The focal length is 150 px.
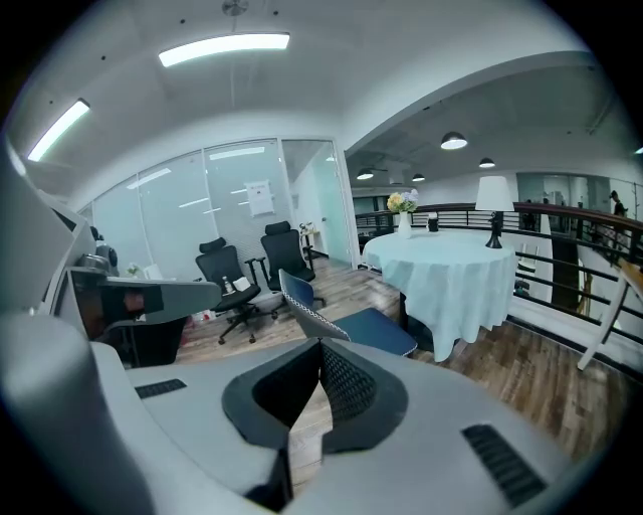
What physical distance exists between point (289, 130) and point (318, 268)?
2618mm

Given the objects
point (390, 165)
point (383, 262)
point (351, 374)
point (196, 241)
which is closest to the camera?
point (351, 374)

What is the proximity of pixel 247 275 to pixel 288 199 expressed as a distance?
3.996ft

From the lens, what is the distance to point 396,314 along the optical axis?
1.359 m

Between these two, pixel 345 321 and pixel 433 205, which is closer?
pixel 345 321

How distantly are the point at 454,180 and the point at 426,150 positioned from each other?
143.8cm

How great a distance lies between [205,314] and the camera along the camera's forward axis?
175.9 centimetres

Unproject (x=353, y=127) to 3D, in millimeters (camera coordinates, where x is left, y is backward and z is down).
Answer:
(-498, -1922, -2131)

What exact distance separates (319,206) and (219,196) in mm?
2080

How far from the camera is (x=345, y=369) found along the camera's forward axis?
74mm

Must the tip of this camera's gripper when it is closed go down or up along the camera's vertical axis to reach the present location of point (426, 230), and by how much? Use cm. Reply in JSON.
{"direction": "up", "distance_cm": 33.3}

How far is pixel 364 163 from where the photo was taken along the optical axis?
172.86 inches

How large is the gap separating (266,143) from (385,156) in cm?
424.6

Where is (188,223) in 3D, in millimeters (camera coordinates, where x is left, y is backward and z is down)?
(1743, -1586, -499)

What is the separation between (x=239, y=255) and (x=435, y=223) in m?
2.237

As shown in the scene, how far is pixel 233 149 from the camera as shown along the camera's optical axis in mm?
1651

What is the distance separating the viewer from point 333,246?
3249 millimetres

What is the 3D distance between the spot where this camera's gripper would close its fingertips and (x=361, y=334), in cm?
69.4

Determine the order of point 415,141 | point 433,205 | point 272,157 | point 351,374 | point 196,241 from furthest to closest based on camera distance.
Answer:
1. point 415,141
2. point 272,157
3. point 196,241
4. point 433,205
5. point 351,374

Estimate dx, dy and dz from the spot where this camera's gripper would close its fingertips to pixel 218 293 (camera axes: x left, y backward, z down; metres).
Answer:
(0.083, -0.011, -0.026)

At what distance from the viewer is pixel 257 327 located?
158.1 centimetres

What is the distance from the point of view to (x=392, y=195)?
99.7 centimetres

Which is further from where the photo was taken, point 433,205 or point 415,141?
point 415,141

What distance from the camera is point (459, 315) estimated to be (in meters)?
0.517

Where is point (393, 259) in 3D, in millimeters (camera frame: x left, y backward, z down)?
(-343, -690, -14)

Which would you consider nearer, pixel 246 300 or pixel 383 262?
pixel 383 262

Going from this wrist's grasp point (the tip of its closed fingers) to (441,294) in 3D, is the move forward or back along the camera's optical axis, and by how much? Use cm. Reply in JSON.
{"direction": "forward", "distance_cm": 45.0}
